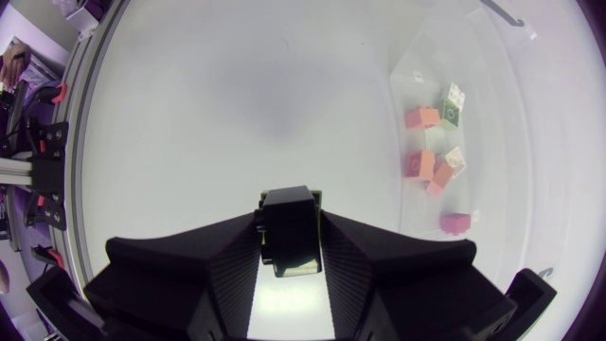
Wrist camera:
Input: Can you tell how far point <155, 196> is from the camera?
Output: 0.215 meters
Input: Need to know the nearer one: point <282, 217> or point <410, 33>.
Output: point <282, 217>
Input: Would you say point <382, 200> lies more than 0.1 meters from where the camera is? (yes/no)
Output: yes
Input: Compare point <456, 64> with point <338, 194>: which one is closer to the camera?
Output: point <338, 194>
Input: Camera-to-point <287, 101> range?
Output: 0.236 meters
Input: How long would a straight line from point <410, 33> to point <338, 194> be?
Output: 0.276 meters
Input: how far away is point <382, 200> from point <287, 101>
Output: 0.156 meters
